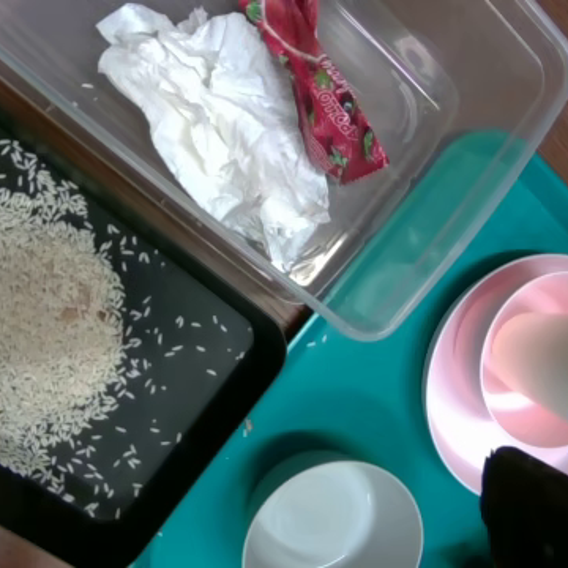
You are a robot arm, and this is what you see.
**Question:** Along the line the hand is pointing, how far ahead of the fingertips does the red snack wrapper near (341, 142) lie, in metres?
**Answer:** 0.223

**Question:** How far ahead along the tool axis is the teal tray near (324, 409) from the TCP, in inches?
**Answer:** 8.4

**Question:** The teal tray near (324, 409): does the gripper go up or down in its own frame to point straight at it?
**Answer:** down

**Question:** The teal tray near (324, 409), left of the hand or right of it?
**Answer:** right

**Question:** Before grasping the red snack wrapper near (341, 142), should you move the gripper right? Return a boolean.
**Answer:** true

